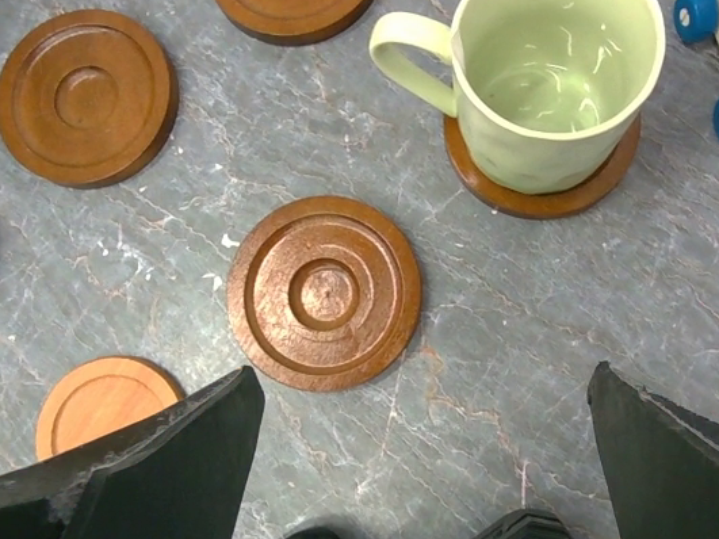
The ringed coaster at (324, 293) sideways from the fingers: how far (mm)?
58 millimeters left
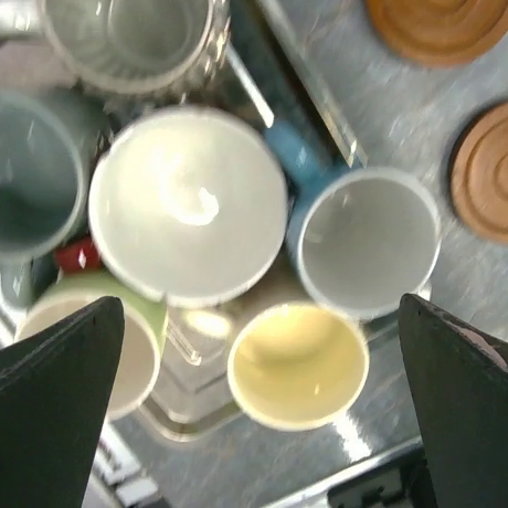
The cups at (188, 204) sideways from the fingers: how far (mm)?
49 millimeters left
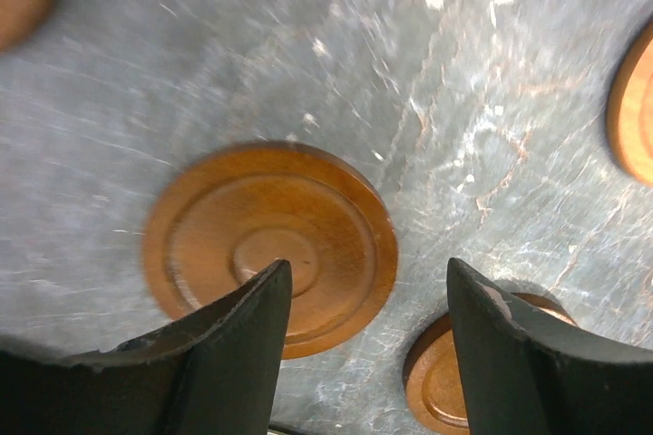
The dark ringed coaster at (254, 217) sideways from the fingers: how far (mm)?
46 millimeters left
